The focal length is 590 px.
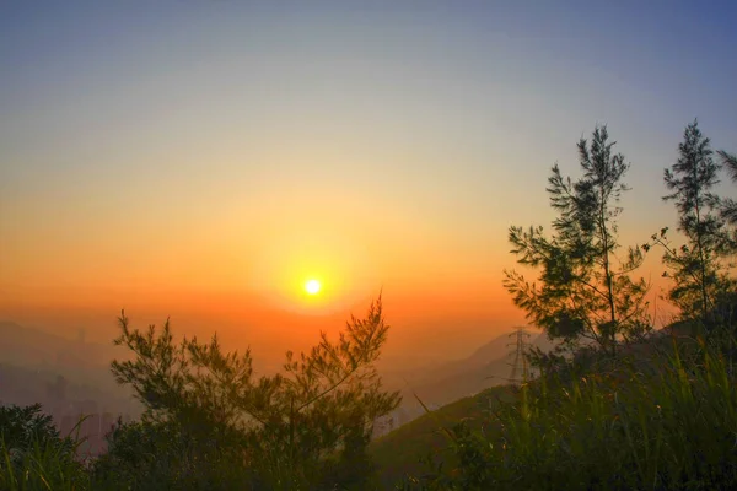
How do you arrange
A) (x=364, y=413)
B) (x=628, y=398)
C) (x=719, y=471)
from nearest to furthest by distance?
(x=719, y=471) → (x=628, y=398) → (x=364, y=413)

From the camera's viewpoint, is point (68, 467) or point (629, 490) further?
point (68, 467)

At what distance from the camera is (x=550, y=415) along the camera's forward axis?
15.2 ft

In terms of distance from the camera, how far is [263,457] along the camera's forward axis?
6.91 meters

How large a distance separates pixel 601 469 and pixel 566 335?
748 inches

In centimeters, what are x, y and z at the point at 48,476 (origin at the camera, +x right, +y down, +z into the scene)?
(-256, 185, 473)

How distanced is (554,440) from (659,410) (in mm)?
762

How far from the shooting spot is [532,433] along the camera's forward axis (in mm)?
4172

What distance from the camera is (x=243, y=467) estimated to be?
6688mm

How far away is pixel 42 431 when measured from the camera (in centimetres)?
1176

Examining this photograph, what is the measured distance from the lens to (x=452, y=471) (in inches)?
156

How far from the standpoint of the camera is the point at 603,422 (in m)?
4.10

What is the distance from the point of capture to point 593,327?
21.6 meters

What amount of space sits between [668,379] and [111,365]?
1982 centimetres

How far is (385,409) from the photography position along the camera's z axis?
20312mm

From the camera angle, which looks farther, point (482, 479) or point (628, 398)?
point (628, 398)

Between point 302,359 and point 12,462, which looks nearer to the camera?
point 12,462

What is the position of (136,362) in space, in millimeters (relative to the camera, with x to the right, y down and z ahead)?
(-8014, 4060, 20500)

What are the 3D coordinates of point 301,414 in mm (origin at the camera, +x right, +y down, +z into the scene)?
(-2231, 5628, 19734)

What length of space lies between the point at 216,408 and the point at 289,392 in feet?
8.42

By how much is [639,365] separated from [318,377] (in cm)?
1629

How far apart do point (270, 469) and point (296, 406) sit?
15061mm

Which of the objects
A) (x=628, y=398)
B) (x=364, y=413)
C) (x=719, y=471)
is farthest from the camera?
(x=364, y=413)
